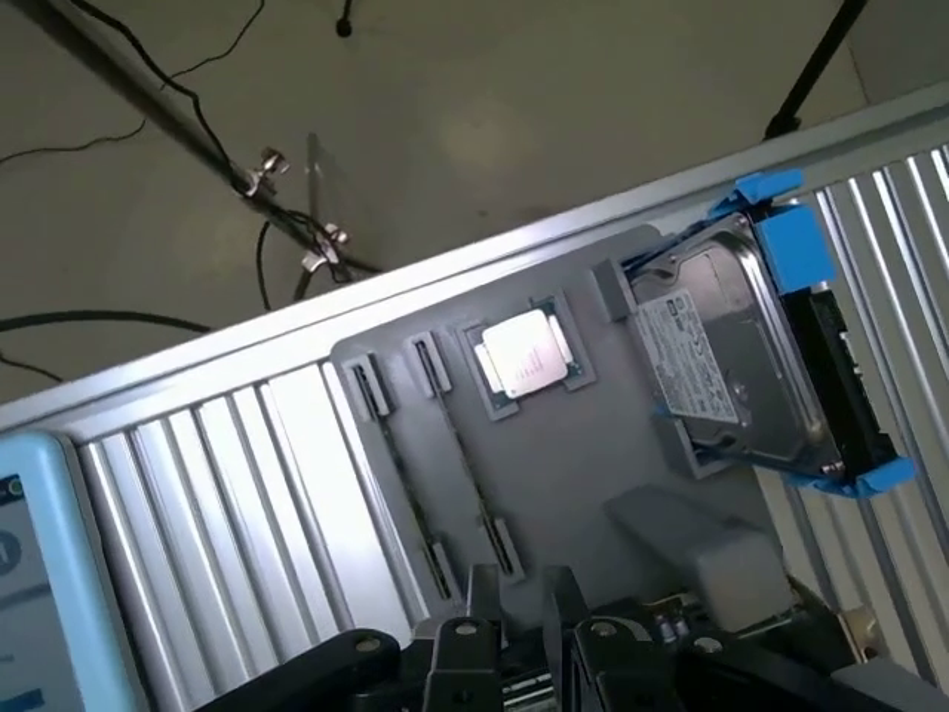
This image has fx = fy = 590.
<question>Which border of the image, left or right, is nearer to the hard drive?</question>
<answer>right</answer>
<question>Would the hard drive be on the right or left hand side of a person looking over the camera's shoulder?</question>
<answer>right</answer>
